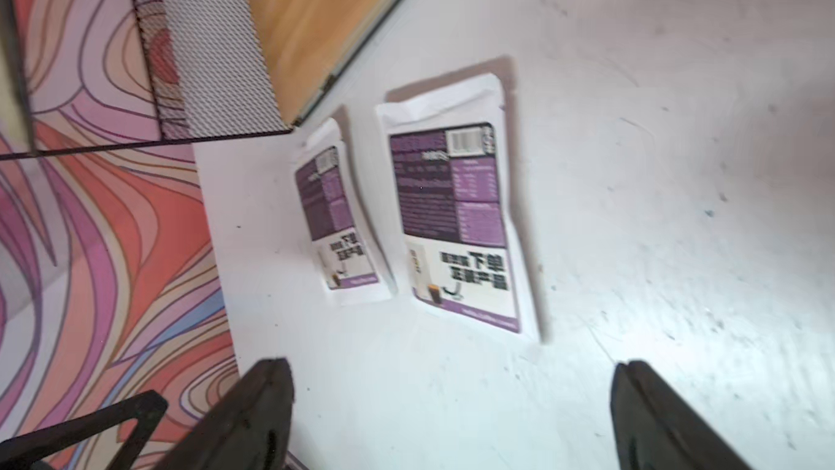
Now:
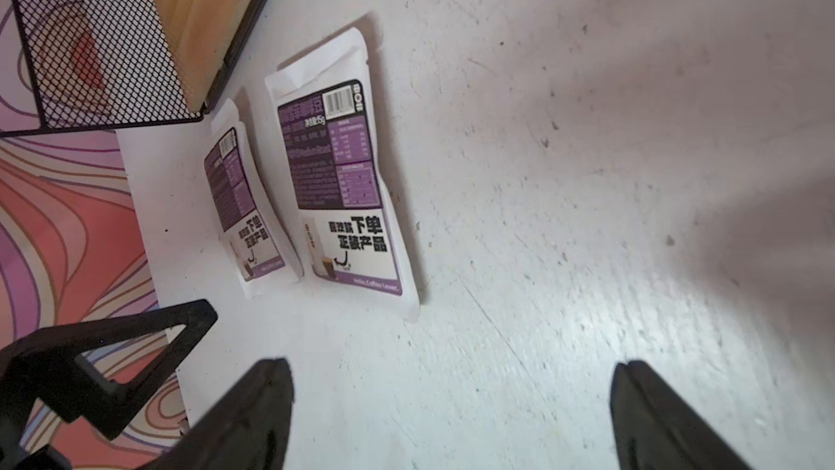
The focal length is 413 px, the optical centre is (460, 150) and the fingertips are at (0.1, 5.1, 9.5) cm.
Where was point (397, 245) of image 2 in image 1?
[521, 286]
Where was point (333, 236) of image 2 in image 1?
[444, 266]
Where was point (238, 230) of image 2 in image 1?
[329, 242]
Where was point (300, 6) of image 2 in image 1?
[420, 39]
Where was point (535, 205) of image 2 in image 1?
[689, 270]
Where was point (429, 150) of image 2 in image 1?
[563, 198]
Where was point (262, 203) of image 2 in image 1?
[358, 220]
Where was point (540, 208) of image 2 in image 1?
[695, 274]
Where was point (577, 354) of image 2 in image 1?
[726, 421]
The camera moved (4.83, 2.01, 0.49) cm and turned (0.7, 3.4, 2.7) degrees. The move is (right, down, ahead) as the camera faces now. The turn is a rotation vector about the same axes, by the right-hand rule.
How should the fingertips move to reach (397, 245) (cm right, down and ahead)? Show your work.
Same point in image 1: (521, 286)
Lens distortion: small
Without the rotation = (521, 286) rotated by (-0.7, -3.4, -2.7) degrees = (503, 288)
Shift in x = 503 - 397 = 106 px
Pixels from centre = 503 - 460 = 43 px
Depth = (focal length · move right - pixels from centre · move ahead) / shift = (413 · 4.83 - 43 · 0.49) / 106 = (1994.79 - 21.07) / 106 = 1973.72 / 106 = 18.6 cm
Right of the camera ≈ -2.8 cm
Down from the camera ≈ 4.0 cm
Offset = (right, down, depth) - fingertips = (-2.8, 4.0, 18.6) - (0.1, 5.1, 9.5) = (-2.9, -1.1, 9.1) cm
Would the fingertips close on that exact spot? no
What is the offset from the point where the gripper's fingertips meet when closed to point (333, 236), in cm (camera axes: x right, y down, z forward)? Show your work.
Same point in image 1: (444, 266)
Lens distortion: small
Without the rotation = (444, 266) rotated by (-0.7, -3.4, -2.7) degrees = (425, 273)
Shift in x = 425 - 333 = 92 px
Pixels from centre = 425 - 460 = -35 px
Depth = (focal length · move right - pixels from centre · move ahead) / shift = (413 · 4.83 - (-35) · 0.49) / 92 = (1994.79 - (-17.15)) / 92 = 2011.94 / 92 = 21.9 cm
Right of the camera ≈ -6.7 cm
Down from the camera ≈ 4.2 cm
Offset = (right, down, depth) - fingertips = (-6.7, 4.2, 21.9) - (0.1, 5.1, 9.5) = (-6.8, -0.9, 12.4) cm
Would the fingertips close on that exact spot? no
